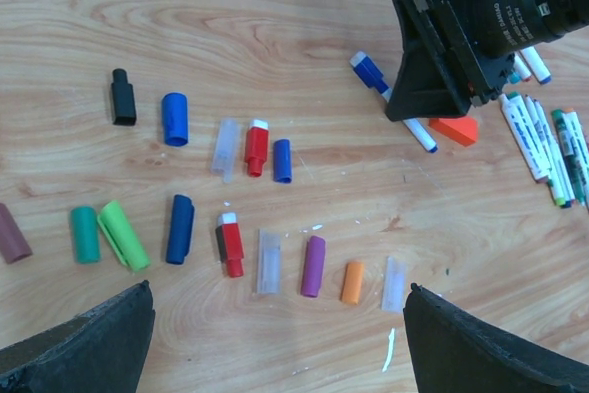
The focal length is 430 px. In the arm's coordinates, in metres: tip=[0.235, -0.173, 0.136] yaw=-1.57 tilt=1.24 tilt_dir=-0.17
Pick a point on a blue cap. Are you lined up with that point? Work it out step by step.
Blue cap: pixel (174, 104)
Where the gripper would land, going straight down: (184, 331)
Error right in the picture ≈ -0.024 m
Error up in the picture ≈ 0.138 m
Picture right, in the arm's axes = (cos(yaw), sin(yaw)) = (cos(-1.57), sin(-1.57)) = (0.001, -1.000)
Picture up, in the arm's axes = (-sin(yaw), cos(yaw)) = (1.000, 0.001)
Move = error right * picture right + error up * picture up = -0.024 * (0.001, -1.000) + 0.138 * (1.000, 0.001) = (0.138, 0.024) m
Target = tip + move = (0.235, -0.173) + (0.138, 0.024) = (0.373, -0.149) m
Distance to move = sqrt(0.138^2 + 0.024^2) = 0.140 m
Lined up (within 0.02 m)? 0.140 >= 0.02, so no
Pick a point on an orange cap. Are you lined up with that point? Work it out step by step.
Orange cap: pixel (351, 292)
Where the gripper would land, going straight down: (184, 331)
Error right in the picture ≈ 0.116 m
Error up in the picture ≈ 0.034 m
Picture right, in the arm's axes = (cos(yaw), sin(yaw)) = (cos(-1.57), sin(-1.57)) = (0.001, -1.000)
Picture up, in the arm's axes = (-sin(yaw), cos(yaw)) = (1.000, 0.001)
Move = error right * picture right + error up * picture up = 0.116 * (0.001, -1.000) + 0.034 * (1.000, 0.001) = (0.034, -0.116) m
Target = tip + move = (0.235, -0.173) + (0.034, -0.116) = (0.269, -0.289) m
Distance to move = sqrt(0.034^2 + (-0.116)^2) = 0.121 m
Lined up (within 0.02 m)? 0.121 >= 0.02, so no
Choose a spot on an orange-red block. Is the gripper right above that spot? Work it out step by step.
Orange-red block: pixel (460, 129)
Where the gripper would land, going straight down: (184, 331)
Error right in the picture ≈ 0.239 m
Error up in the picture ≈ 0.200 m
Picture right, in the arm's axes = (cos(yaw), sin(yaw)) = (cos(-1.57), sin(-1.57)) = (0.001, -1.000)
Picture up, in the arm's axes = (-sin(yaw), cos(yaw)) = (1.000, 0.001)
Move = error right * picture right + error up * picture up = 0.239 * (0.001, -1.000) + 0.200 * (1.000, 0.001) = (0.200, -0.239) m
Target = tip + move = (0.235, -0.173) + (0.200, -0.239) = (0.435, -0.412) m
Distance to move = sqrt(0.200^2 + (-0.239)^2) = 0.312 m
Lined up (within 0.02 m)? 0.312 >= 0.02, so no
